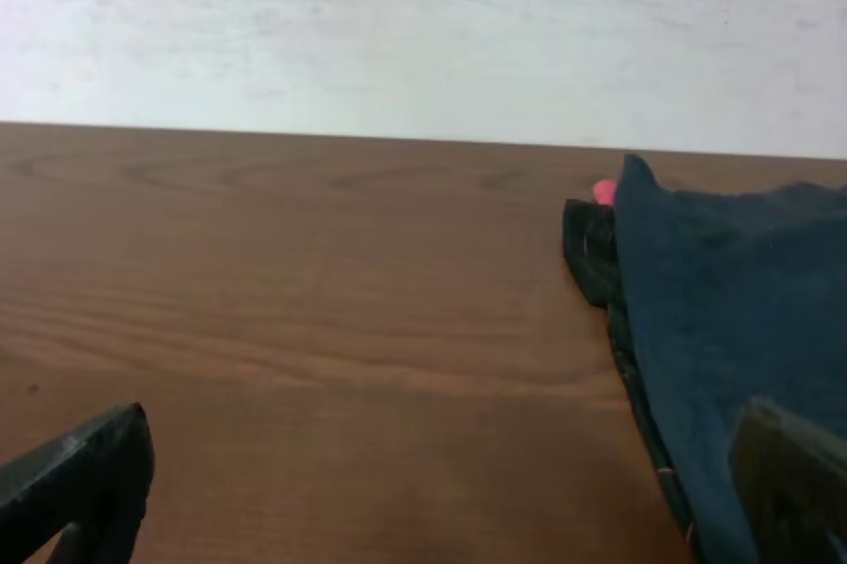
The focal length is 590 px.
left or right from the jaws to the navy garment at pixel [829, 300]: right
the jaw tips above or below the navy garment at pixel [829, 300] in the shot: below
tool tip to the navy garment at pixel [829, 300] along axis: 240 millimetres
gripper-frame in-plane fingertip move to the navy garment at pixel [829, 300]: 239 millimetres to the right, then 116 millimetres down
